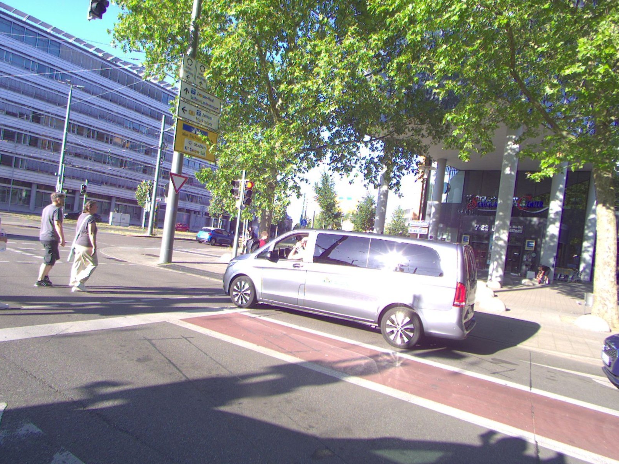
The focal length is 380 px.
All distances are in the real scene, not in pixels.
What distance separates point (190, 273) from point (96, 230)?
5.76m

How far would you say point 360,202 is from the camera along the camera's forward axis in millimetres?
46774

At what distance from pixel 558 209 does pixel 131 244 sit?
29.0 m

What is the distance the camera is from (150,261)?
1478cm

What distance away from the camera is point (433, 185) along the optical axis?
1598 inches

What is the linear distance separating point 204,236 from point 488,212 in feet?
88.1

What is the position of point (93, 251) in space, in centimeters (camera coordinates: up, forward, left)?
(-37, 728, 424)

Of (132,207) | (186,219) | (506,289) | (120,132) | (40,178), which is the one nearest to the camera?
(506,289)

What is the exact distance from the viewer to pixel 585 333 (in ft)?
32.4

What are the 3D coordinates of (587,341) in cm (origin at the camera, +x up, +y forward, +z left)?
(-237, 887, -624)

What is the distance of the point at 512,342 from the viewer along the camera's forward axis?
8.24m

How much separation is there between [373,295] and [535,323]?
6.41 meters

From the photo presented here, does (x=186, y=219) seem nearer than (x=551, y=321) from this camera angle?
No

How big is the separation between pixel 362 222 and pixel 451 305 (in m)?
39.7

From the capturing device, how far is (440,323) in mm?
6199

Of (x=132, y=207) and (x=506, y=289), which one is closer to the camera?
(x=506, y=289)

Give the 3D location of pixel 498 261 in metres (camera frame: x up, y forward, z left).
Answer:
(-1.73, 23.41, -11.23)

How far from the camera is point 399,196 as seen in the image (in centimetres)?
2027

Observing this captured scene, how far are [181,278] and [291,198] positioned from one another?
273 inches

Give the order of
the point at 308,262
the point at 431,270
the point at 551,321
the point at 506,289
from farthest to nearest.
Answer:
the point at 506,289
the point at 551,321
the point at 308,262
the point at 431,270

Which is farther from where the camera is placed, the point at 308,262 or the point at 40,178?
the point at 40,178

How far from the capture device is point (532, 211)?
3611 cm

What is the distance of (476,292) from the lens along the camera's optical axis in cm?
679
